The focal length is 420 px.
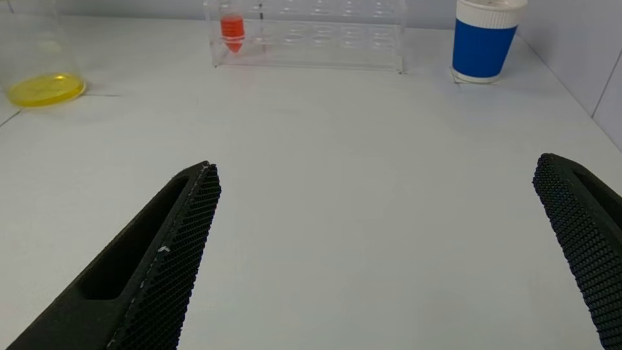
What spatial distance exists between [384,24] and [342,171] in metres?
0.391

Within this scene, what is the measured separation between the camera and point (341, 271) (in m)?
0.271

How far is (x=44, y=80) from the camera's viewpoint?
1.489ft

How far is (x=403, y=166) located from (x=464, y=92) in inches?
6.72

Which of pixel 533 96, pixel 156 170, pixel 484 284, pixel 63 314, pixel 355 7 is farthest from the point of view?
pixel 355 7

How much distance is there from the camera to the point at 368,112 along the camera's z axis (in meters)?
0.439

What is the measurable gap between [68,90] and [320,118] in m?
0.271

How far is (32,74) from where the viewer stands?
0.446m

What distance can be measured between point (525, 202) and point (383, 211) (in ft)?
0.377

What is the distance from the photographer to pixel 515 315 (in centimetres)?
23.9

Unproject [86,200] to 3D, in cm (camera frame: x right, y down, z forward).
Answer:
(-17.1, 2.0, 33.4)

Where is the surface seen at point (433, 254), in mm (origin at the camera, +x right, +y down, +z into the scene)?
(84, 54, 281)

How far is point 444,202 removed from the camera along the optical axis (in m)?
0.323

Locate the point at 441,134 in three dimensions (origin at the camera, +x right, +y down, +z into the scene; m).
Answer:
(0.128, -0.040, 0.404)

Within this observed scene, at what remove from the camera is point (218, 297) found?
0.847 ft

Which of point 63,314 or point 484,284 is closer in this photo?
point 63,314

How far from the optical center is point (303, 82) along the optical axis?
49.7cm

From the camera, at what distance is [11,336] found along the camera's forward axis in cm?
24.1

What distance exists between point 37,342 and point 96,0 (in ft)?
2.471

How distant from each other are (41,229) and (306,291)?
0.197 metres

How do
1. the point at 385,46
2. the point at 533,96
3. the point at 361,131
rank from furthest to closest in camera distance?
the point at 385,46 → the point at 533,96 → the point at 361,131

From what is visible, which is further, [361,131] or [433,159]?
[361,131]
